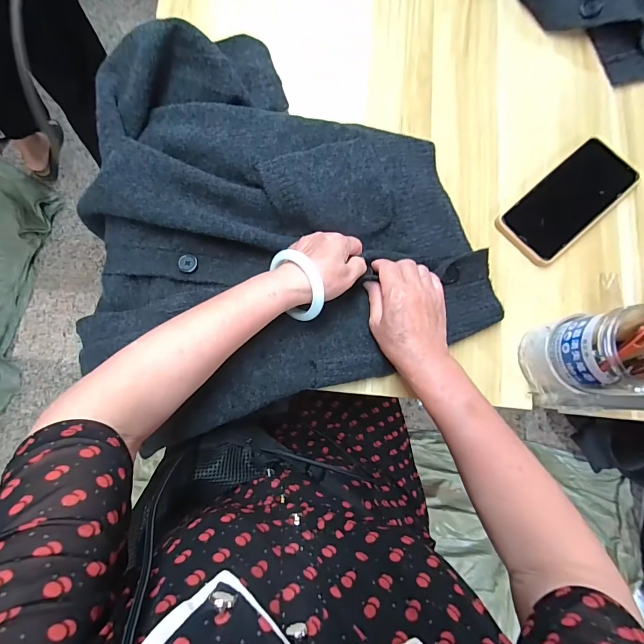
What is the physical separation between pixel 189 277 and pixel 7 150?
1317 millimetres

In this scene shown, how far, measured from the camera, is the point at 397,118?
48.4 centimetres

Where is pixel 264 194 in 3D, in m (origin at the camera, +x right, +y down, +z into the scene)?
(-0.065, -0.139, 0.401)

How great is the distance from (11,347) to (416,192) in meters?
1.246

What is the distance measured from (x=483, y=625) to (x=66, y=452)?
0.264 meters

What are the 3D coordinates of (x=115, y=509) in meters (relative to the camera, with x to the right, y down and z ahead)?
(-0.125, 0.113, 0.212)

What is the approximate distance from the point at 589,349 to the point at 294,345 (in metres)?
0.256

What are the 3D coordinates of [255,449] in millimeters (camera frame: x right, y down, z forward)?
(-73, 137, 394)

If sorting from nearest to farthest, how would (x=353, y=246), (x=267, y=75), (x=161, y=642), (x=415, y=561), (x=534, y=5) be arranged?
(x=161, y=642), (x=415, y=561), (x=353, y=246), (x=267, y=75), (x=534, y=5)

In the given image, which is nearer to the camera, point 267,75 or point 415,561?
point 415,561

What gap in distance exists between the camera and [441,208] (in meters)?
0.436

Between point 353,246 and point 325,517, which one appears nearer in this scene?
point 325,517

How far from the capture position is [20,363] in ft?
3.460

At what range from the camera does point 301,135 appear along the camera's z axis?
41.3 cm

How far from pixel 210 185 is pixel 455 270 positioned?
0.922 feet

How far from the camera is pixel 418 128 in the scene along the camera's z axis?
480 mm

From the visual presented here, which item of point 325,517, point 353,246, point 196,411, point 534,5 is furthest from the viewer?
point 534,5

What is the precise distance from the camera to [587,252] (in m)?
0.458

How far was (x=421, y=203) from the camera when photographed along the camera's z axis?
16.78 inches

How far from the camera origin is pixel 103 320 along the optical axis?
1.270 ft

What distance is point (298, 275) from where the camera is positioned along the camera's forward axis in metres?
0.335

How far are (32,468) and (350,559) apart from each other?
20.7 centimetres

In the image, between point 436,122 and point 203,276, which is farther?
point 436,122
